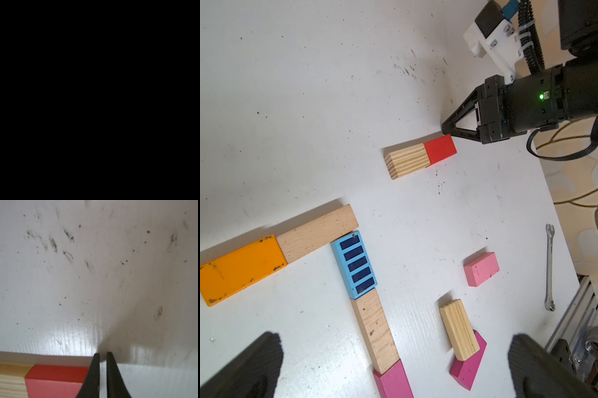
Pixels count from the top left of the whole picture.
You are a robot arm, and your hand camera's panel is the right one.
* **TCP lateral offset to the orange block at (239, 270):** 12.1 cm left.
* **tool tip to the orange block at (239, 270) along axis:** 8.0 cm.
